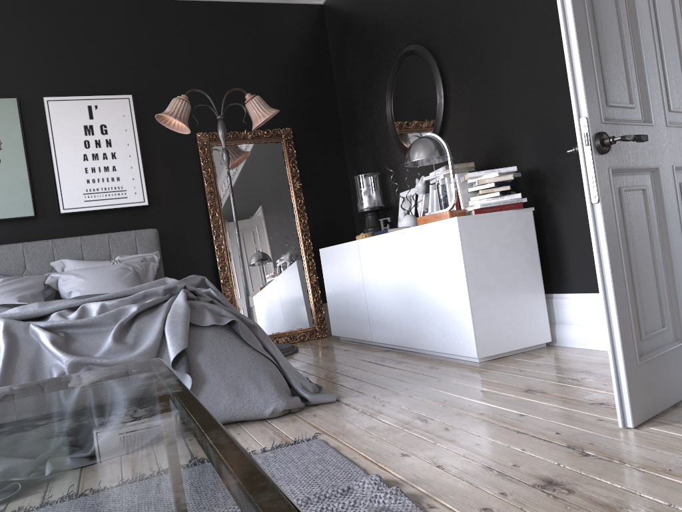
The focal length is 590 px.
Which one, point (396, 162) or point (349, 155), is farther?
point (349, 155)

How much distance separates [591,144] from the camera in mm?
2016

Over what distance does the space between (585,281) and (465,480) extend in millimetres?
2066

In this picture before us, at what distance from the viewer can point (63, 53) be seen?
542cm

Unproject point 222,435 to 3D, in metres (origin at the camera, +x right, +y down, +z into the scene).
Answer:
(-0.11, 0.16, 0.55)

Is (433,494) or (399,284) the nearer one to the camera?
(433,494)

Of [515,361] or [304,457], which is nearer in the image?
[304,457]

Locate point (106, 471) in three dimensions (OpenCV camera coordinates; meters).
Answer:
(-0.19, 0.17, 0.49)

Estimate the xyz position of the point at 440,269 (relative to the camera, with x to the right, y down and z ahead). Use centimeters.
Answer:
(62, 1, 370)

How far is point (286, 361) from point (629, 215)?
1.89 meters

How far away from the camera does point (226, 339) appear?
308 centimetres

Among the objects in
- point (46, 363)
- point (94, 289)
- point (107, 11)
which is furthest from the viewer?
point (107, 11)

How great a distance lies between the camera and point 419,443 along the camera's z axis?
222 centimetres

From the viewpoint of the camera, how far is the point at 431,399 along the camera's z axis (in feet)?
9.37

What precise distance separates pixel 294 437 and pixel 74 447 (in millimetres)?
2039

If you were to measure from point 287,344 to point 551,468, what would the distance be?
3.75 metres

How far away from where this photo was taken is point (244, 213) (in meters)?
5.87

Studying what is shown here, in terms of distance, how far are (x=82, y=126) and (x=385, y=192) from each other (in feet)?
9.39

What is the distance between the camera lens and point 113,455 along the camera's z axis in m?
0.54

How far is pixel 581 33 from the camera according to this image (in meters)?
2.03

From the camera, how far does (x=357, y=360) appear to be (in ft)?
14.1

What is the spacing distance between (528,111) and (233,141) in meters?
3.15

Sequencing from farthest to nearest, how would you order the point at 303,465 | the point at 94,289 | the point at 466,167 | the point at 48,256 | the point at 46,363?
1. the point at 48,256
2. the point at 94,289
3. the point at 466,167
4. the point at 46,363
5. the point at 303,465
